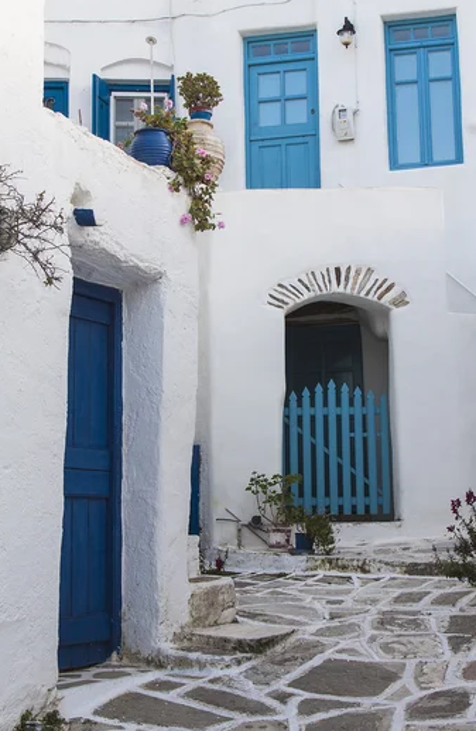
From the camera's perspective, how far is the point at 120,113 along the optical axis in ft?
36.4

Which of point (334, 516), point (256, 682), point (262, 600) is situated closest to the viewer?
point (256, 682)

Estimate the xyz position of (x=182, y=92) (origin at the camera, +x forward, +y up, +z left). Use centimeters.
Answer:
(913, 275, 56)

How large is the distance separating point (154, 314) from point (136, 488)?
99 centimetres

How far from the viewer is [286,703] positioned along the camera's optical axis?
14.2 feet

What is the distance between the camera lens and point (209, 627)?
5.34m

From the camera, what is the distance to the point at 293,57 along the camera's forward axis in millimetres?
10793

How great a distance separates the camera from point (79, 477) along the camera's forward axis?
4.87m

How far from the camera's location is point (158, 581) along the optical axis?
498cm

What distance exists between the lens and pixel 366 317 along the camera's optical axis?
10.5 metres

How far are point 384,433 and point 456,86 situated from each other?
428 centimetres

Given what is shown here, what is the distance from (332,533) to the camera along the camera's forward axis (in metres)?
8.24

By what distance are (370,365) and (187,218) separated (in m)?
5.59

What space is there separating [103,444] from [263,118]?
666 cm

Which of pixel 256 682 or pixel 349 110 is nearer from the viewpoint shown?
pixel 256 682

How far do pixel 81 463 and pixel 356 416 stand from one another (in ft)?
14.5

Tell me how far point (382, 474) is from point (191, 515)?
1979 mm

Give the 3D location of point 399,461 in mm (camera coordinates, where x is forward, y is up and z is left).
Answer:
(8645, -915, -1535)

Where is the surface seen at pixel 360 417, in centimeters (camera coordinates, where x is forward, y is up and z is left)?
(882, -51, -119)

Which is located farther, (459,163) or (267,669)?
(459,163)

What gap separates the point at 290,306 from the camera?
902 cm

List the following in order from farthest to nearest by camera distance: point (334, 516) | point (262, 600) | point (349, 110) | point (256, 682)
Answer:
point (349, 110), point (334, 516), point (262, 600), point (256, 682)
